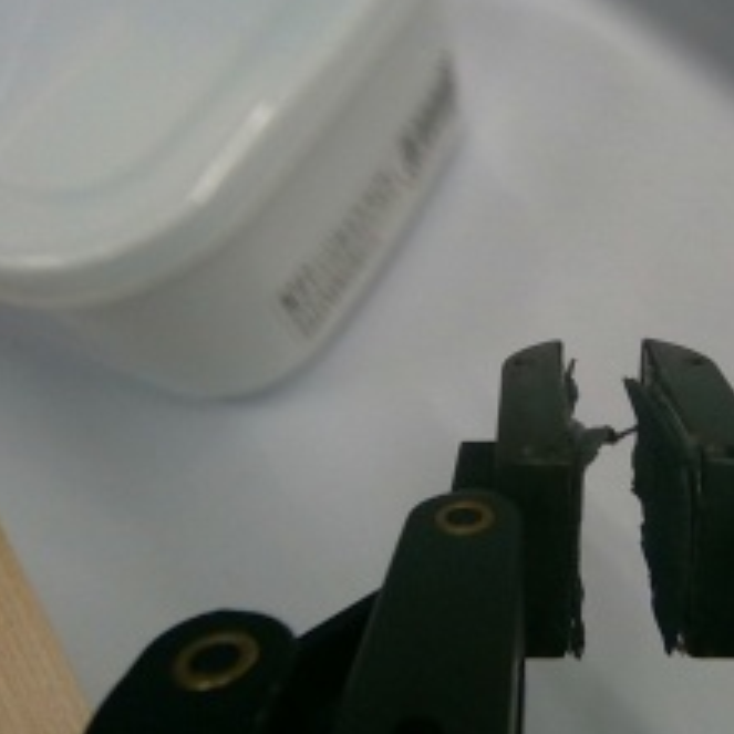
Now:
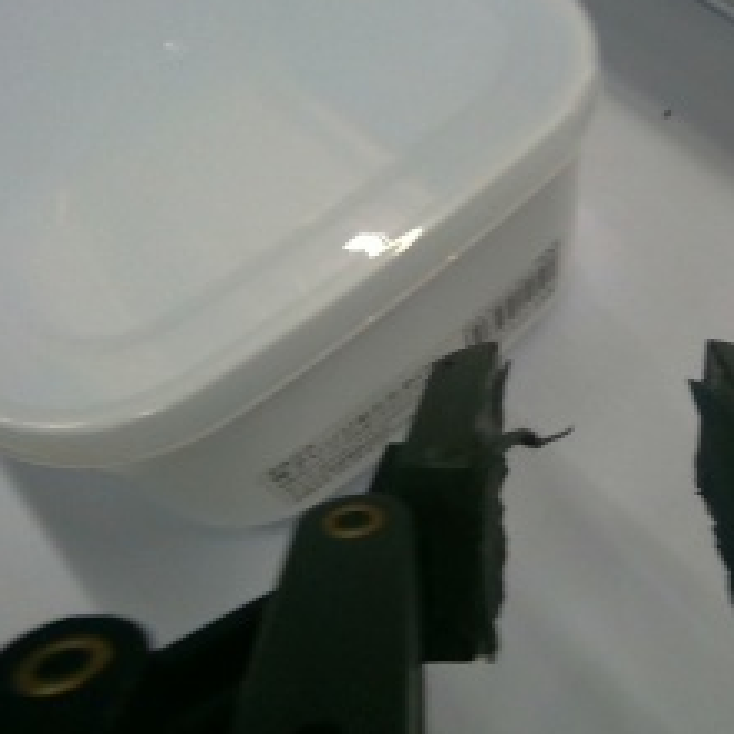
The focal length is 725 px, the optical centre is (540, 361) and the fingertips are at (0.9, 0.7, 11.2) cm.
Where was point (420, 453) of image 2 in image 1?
[517, 451]
